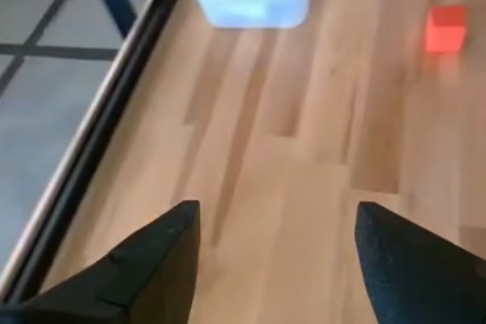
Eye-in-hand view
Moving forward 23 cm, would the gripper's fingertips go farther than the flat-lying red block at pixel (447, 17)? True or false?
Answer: False.
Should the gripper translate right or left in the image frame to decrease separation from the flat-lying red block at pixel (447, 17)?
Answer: Right.
